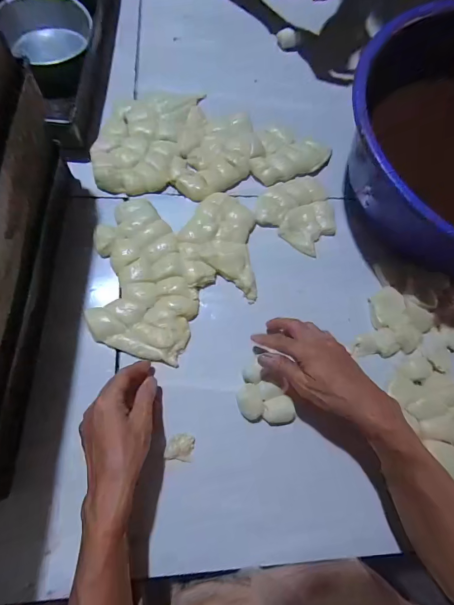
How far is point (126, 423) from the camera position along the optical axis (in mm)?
326

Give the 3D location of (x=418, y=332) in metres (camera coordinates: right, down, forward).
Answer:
(0.277, 0.044, 0.462)

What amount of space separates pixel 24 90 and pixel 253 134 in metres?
0.33

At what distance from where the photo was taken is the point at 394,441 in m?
0.31

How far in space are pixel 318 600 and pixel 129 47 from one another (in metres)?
0.84

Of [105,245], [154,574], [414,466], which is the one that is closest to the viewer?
[414,466]

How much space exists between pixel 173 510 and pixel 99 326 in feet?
0.81

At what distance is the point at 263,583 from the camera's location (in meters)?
0.33

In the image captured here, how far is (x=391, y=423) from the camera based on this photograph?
318mm

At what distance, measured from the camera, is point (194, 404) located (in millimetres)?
441

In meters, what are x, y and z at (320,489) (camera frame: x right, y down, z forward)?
(0.116, 0.233, 0.396)

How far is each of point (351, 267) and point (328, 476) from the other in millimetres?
292

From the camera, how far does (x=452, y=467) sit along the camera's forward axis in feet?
1.34

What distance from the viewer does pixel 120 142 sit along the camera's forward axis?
50.2 centimetres

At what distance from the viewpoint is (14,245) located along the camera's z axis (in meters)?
0.33

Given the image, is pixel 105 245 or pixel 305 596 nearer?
pixel 305 596

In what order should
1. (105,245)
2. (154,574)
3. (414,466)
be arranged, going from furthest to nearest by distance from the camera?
(105,245)
(154,574)
(414,466)

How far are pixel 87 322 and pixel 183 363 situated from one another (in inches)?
5.48

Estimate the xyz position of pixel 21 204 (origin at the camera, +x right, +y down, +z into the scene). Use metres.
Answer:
(-0.218, -0.104, 0.338)

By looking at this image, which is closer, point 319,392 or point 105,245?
point 319,392

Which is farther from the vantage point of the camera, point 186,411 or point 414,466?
point 186,411

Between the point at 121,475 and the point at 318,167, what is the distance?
512mm

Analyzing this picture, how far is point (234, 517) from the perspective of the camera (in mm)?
402
